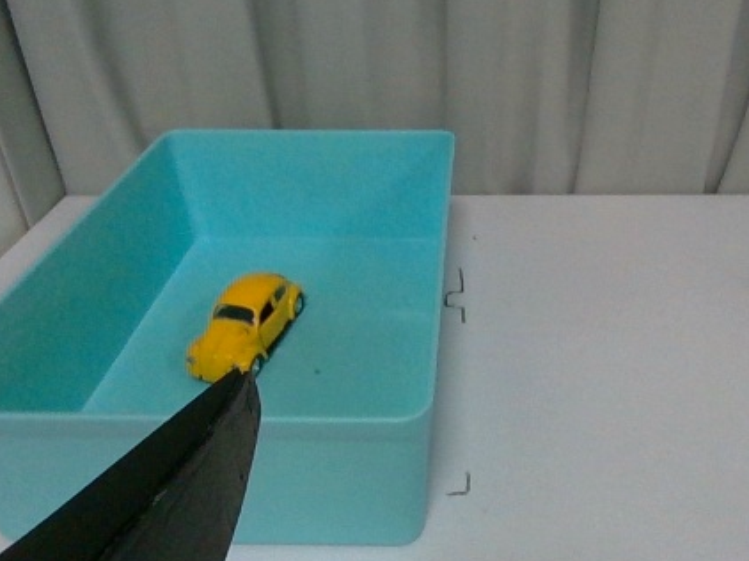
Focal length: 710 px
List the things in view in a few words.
Turquoise bin, yellow toy car, white table, grey curtain, dark gripper finger
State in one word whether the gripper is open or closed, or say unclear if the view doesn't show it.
Unclear
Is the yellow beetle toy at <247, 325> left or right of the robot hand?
left
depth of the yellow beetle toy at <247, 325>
about 45.1 centimeters
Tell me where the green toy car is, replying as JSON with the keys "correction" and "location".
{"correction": "The toy car is yellow, not green.", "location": "inside the turquoise bin"}
